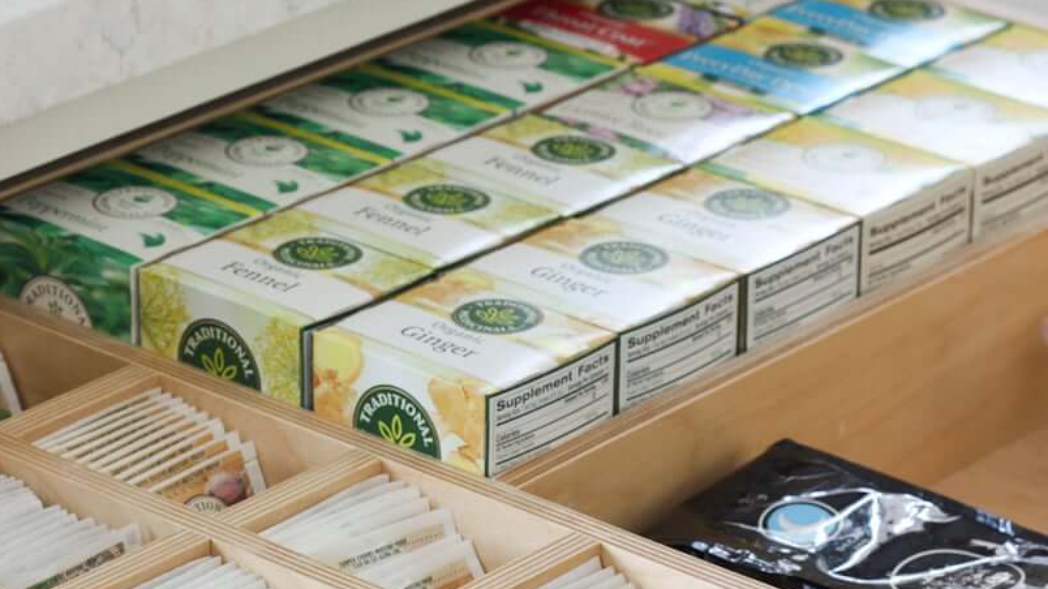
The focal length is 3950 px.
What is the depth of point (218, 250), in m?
1.808
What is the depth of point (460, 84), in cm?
202.2
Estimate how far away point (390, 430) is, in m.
1.716
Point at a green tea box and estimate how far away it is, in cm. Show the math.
Position in the image: (464, 372)
Edges: (312, 368), (613, 379)
Size in pixels = sqrt((613 - 312)^2 + (379 - 368)^2) = 301 px
Physical size ≈ 13.0 cm
Depth = focal length * physical size / size in pixels = 3950 * 13.0 / 301 = 170.6 cm
